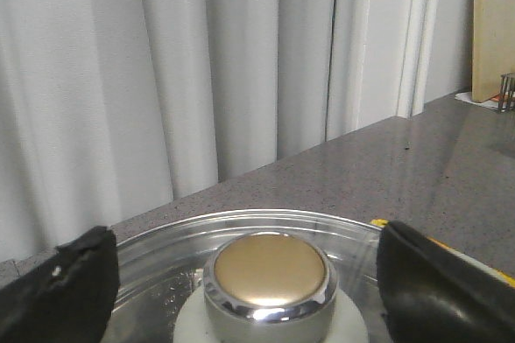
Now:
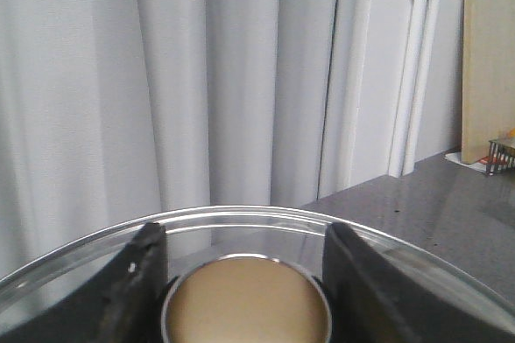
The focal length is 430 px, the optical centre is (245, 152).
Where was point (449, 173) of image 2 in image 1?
[460, 112]
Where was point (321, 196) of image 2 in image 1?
[329, 138]
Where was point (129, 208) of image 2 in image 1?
[133, 147]
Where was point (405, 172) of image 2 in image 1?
[414, 113]
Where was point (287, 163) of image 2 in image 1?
[293, 104]
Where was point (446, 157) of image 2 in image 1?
[456, 96]
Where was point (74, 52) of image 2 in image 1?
out of view
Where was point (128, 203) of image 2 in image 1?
[132, 142]
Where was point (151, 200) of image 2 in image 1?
[156, 140]
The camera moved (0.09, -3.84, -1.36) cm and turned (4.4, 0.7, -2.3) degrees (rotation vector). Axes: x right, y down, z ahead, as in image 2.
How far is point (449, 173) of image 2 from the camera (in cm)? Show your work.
Match in image 1: (460, 112)
Lens distortion: small
Corrected for the turn = (460, 112) rotated by (-4.4, -0.7, 2.3) degrees = (454, 154)
Shift in y = 154 − 173 = -19 px
Pixels from centre = 154 − 152 = 2 px
Depth = (focal length × move down − pixels from centre × move ahead) / shift = (430 × (-3.84) − 2 × (-1.36)) / (-19) = (-1651.2 − (-2.72)) / (-19) = -1648.48 / (-19) = 86.8 cm
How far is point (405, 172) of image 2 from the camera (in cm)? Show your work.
Match in image 1: (414, 113)
Lens distortion: small
Corrected for the turn = (414, 113) rotated by (-4.4, -0.7, 2.3) degrees = (408, 153)
Shift in y = 153 − 172 = -19 px
Pixels from centre = 153 − 152 = 1 px
Depth = (focal length × move down − pixels from centre × move ahead) / shift = (430 × (-3.84) − 1 × (-1.36)) / (-19) = (-1651.2 − (-1.36)) / (-19) = -1649.84 / (-19) = 86.8 cm
